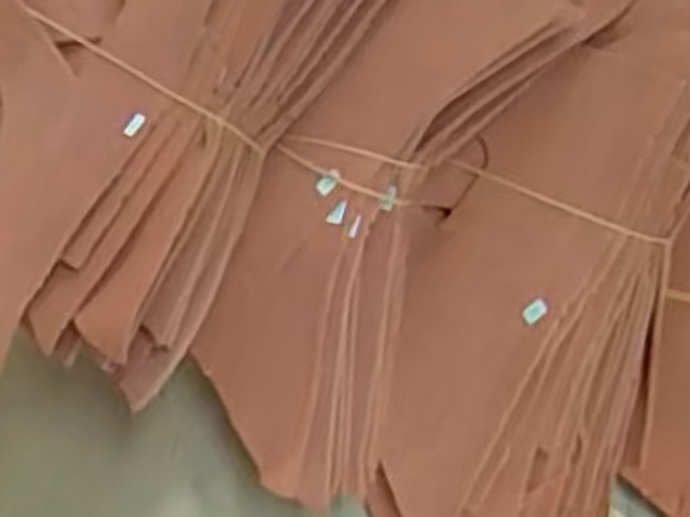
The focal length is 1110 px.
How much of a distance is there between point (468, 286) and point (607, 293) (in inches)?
1.76

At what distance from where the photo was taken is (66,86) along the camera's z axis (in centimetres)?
39.2

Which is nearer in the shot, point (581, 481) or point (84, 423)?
point (581, 481)

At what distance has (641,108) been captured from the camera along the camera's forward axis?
0.33m

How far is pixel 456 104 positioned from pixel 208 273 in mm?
94

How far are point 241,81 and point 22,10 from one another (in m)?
0.13

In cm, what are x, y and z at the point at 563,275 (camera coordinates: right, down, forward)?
(6.7, 0.5, 33.9)

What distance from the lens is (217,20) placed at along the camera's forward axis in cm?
34.0

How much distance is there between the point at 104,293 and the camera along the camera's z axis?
0.33m

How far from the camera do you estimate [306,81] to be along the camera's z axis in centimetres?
34.9

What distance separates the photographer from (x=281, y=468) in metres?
0.35

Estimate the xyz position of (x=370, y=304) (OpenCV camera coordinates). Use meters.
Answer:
(0.008, 0.014, 0.339)

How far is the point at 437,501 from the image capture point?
1.155ft

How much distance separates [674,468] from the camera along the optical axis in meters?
0.37

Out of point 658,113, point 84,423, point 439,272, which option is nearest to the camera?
point 658,113

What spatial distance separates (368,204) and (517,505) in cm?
10.5

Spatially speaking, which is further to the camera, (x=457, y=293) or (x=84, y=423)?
(x=84, y=423)

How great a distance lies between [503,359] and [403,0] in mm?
119

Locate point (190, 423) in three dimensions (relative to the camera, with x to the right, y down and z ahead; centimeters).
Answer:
(-5.5, 5.9, 40.5)

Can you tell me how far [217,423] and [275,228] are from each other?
0.293 ft

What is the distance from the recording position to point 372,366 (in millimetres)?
341

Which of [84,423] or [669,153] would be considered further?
[84,423]

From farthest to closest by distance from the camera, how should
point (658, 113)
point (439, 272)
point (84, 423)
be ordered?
point (84, 423) > point (439, 272) > point (658, 113)
